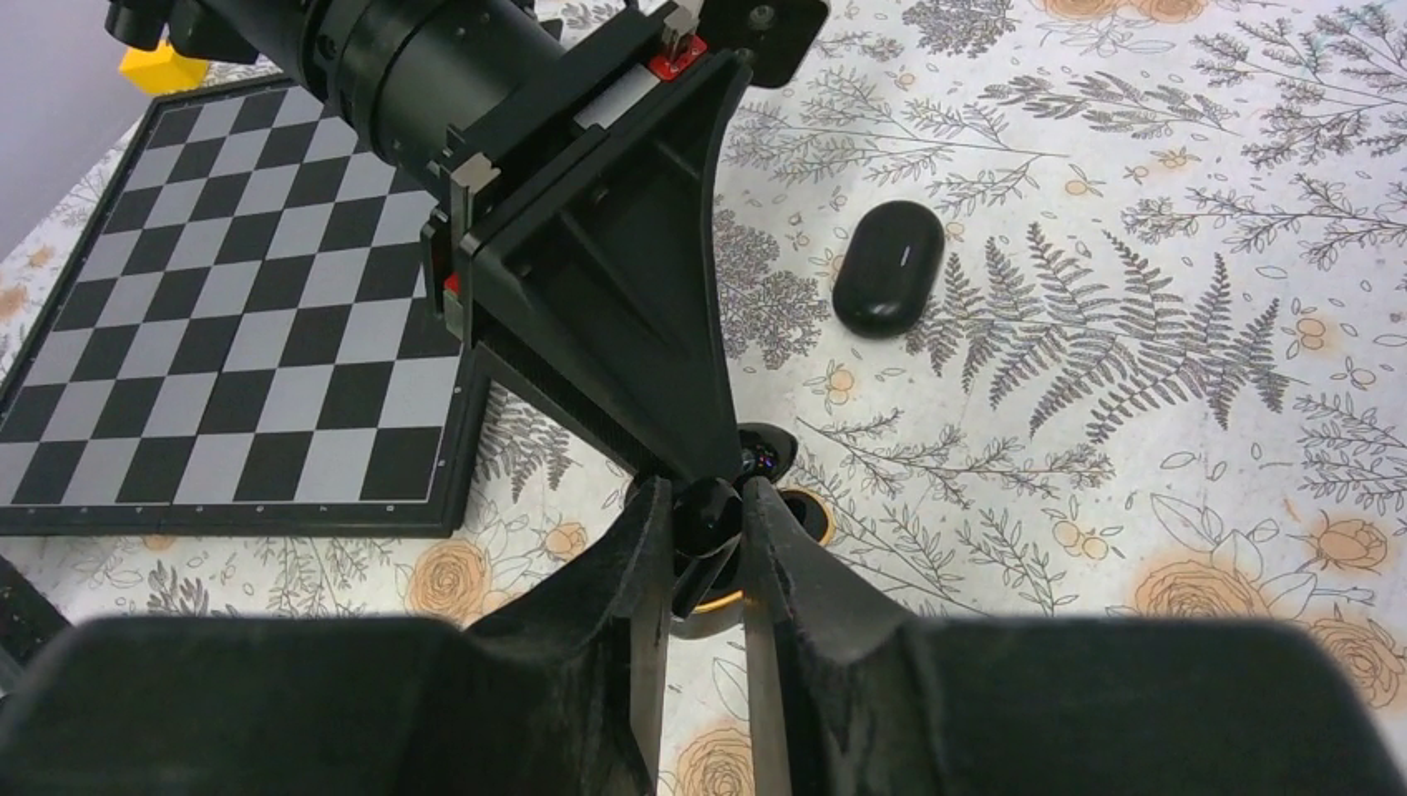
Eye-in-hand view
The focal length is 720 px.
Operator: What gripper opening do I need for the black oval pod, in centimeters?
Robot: Looks like 3.8 centimetres.
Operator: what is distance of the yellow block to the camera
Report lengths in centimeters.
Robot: 52.6 centimetres from the camera.
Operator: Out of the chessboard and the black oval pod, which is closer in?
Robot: The black oval pod, I think.
